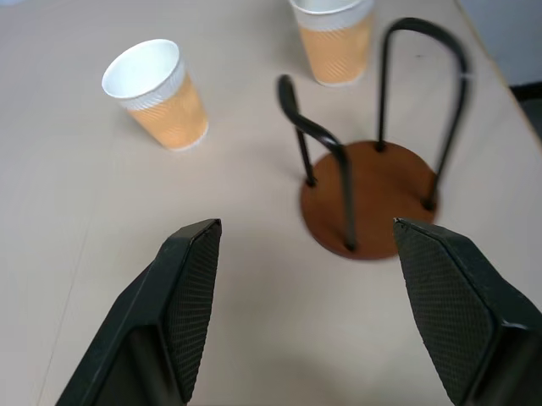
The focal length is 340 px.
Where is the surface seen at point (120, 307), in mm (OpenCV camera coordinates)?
(-29, 20, 63)

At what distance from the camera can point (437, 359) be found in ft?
0.254

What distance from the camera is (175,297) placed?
6.5cm

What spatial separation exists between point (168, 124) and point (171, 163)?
4.5 centimetres

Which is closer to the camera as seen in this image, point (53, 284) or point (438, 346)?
point (438, 346)

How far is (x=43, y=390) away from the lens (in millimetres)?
259

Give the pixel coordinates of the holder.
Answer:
(373, 194)

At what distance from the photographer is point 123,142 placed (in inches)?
14.80

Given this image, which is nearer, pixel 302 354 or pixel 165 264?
pixel 165 264

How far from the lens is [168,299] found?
0.063 metres

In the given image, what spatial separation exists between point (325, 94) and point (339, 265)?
18.0cm

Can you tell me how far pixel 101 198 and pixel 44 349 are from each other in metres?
0.146

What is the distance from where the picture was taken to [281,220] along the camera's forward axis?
0.916 feet

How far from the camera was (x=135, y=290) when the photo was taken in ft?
0.216

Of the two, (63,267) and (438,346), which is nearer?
(438,346)

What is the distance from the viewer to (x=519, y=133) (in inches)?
10.27

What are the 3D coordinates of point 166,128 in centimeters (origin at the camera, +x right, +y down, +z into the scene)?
(-10.0, -7.3, 31.7)

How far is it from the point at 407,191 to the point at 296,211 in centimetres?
8.8
